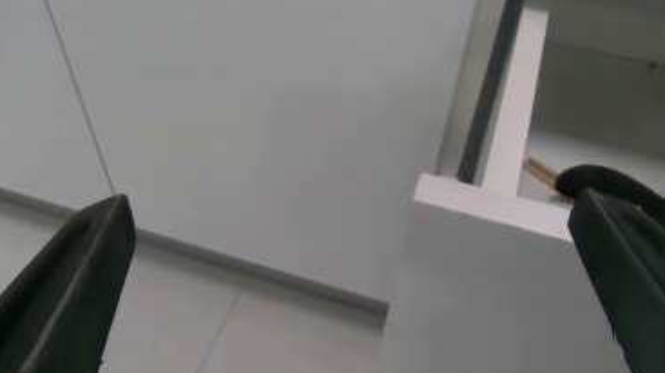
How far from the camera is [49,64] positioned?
1.971 ft

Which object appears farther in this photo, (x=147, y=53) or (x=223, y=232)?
(x=223, y=232)

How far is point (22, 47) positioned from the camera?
23.50 inches

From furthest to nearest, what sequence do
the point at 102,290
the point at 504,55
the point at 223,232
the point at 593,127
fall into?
the point at 223,232 > the point at 593,127 > the point at 504,55 > the point at 102,290

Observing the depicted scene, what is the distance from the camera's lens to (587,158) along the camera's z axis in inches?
20.50

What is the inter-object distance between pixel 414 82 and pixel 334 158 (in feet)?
0.382

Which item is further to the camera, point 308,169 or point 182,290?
point 182,290

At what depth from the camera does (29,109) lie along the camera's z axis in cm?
65.8

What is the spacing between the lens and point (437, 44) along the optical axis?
462 mm

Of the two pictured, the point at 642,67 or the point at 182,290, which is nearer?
the point at 642,67

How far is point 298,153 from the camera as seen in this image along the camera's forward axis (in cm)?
57.8

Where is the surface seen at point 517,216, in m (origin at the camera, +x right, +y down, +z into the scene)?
(0.073, 0.012, 0.239)

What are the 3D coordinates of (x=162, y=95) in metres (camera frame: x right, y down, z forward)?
(-0.169, -0.089, 0.582)

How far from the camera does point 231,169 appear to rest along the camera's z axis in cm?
62.0

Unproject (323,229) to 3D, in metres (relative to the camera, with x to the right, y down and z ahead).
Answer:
(-0.012, 0.047, 0.639)

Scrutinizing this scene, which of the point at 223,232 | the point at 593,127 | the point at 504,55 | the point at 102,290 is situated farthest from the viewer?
the point at 223,232

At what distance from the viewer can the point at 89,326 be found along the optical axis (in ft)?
0.312

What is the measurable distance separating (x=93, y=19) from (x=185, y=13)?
100mm

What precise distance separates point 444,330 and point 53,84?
19.83 inches

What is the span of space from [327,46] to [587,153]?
0.803ft

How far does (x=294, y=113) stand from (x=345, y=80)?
0.065m

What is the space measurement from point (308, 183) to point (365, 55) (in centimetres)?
16.0

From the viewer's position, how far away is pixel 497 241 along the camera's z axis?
248mm
